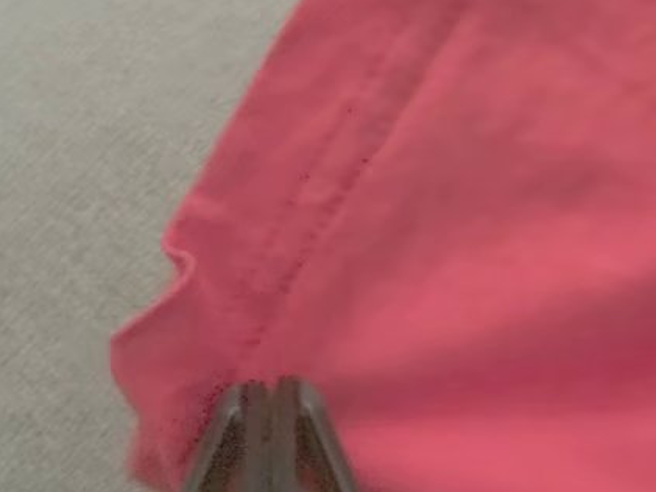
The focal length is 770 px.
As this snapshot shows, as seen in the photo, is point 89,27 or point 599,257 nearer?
point 599,257

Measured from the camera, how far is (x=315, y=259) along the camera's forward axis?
10.5 cm

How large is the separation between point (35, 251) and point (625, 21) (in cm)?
15.7

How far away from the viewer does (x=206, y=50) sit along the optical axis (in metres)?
0.243

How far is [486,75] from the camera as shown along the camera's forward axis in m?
0.105

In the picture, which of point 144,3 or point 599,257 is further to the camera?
point 144,3

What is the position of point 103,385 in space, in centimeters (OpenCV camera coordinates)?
(-4.9, 3.1, 16.3)

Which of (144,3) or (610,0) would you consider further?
(144,3)

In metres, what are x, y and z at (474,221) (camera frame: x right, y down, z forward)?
(0.018, -0.003, 0.101)

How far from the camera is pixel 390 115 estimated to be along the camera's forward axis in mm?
106

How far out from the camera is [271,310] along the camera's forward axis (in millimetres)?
104

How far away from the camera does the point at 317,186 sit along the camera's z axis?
0.106 m

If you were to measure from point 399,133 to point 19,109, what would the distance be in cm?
19.8

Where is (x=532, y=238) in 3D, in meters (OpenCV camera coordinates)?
(0.025, -0.001, 0.098)

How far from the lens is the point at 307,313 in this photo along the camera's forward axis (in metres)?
0.103

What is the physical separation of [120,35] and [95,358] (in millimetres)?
146

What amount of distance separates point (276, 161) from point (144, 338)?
3.0 centimetres

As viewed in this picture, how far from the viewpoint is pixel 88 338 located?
0.570 ft

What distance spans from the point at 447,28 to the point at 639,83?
25 millimetres

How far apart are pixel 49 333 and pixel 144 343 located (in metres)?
0.091

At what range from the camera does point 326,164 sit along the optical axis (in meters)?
0.107
